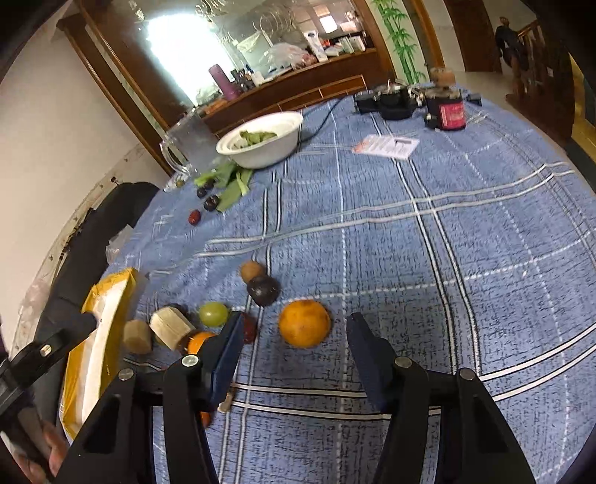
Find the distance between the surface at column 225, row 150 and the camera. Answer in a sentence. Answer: Looking through the camera, the surface at column 225, row 150 is about 0.317 m away.
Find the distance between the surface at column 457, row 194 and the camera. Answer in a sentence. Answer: Looking through the camera, the surface at column 457, row 194 is about 0.166 m away.
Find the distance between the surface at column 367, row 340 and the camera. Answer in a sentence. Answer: Looking through the camera, the surface at column 367, row 340 is about 0.092 m away.
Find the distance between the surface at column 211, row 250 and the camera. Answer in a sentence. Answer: Looking through the camera, the surface at column 211, row 250 is about 0.268 m away.
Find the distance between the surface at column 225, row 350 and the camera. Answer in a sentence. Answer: Looking through the camera, the surface at column 225, row 350 is about 0.082 m away.
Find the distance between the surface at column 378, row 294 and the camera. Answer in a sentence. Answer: Looking through the camera, the surface at column 378, row 294 is about 0.151 m away.
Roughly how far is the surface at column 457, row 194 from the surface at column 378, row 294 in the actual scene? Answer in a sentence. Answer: The surface at column 378, row 294 lies at a distance from the surface at column 457, row 194 of about 0.126 m.
